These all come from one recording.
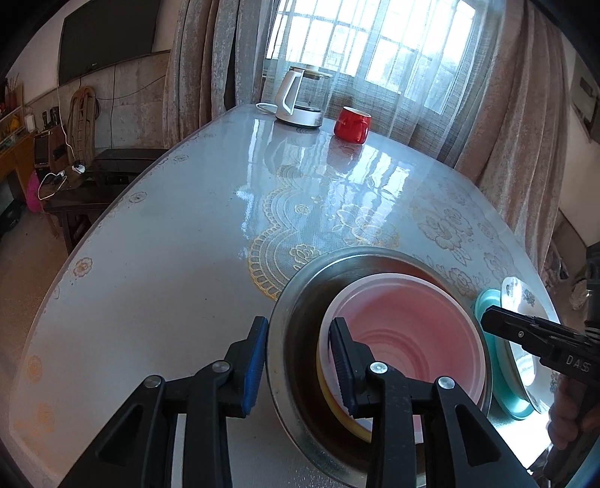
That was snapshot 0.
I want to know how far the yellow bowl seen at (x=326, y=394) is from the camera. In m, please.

around 0.097 m

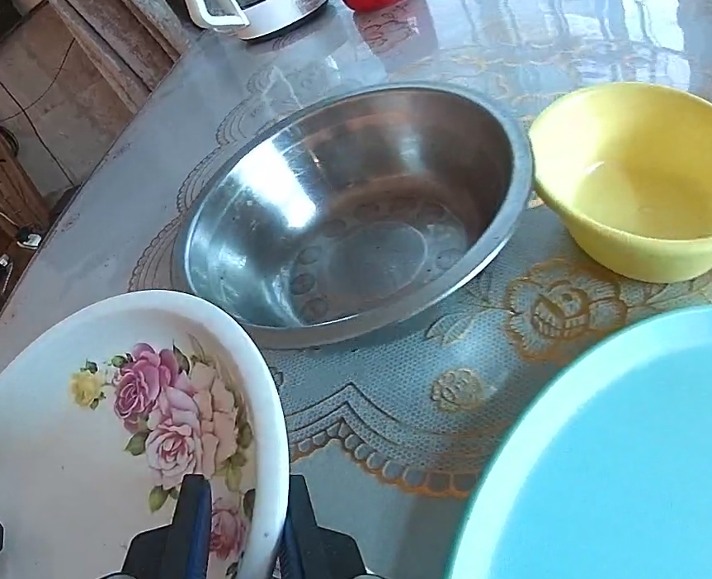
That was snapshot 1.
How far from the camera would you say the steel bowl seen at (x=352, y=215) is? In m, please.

around 0.288 m

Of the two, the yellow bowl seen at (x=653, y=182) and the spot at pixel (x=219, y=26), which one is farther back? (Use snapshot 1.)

the spot at pixel (x=219, y=26)

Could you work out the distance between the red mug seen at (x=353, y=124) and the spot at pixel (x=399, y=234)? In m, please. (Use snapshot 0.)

around 0.362 m

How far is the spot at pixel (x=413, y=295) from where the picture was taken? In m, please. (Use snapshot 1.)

around 0.169 m

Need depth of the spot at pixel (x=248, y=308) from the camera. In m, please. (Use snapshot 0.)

around 0.179 m

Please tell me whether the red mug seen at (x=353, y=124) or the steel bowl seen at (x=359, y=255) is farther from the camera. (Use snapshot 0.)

the red mug

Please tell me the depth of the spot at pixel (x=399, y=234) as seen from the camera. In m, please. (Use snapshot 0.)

around 0.299 m

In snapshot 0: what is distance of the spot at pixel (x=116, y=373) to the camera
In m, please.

around 0.114 m

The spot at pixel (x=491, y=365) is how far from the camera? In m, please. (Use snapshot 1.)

around 0.201 m

